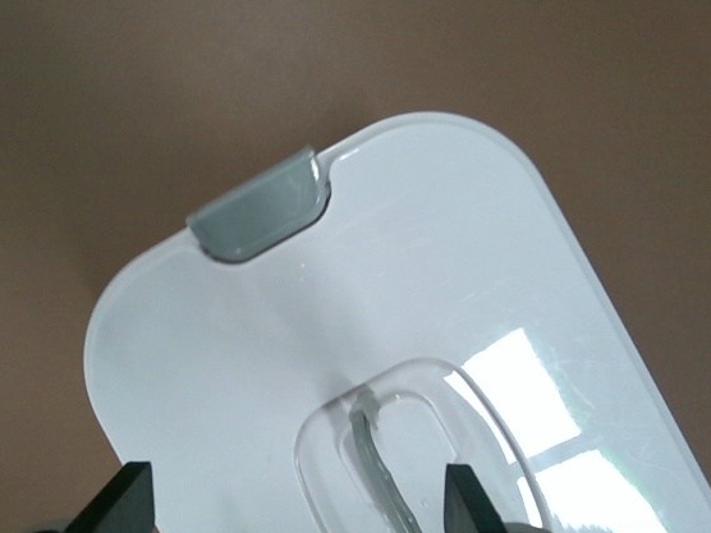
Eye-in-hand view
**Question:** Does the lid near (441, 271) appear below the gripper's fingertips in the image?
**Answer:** no

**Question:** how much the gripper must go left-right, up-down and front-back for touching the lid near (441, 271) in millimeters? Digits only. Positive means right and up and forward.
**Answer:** +60, +71, +64

